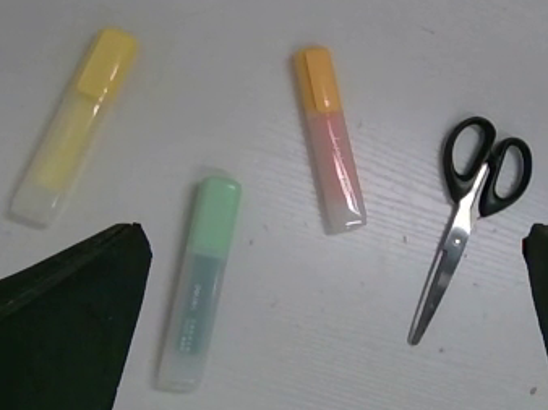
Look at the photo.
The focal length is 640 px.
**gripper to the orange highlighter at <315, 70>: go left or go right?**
Left

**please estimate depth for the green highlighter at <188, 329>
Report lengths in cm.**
About 34.5 centimetres

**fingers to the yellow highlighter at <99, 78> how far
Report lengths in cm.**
About 25.8 centimetres

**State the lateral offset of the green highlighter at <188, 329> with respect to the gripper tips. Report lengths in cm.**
8.8 centimetres to the left

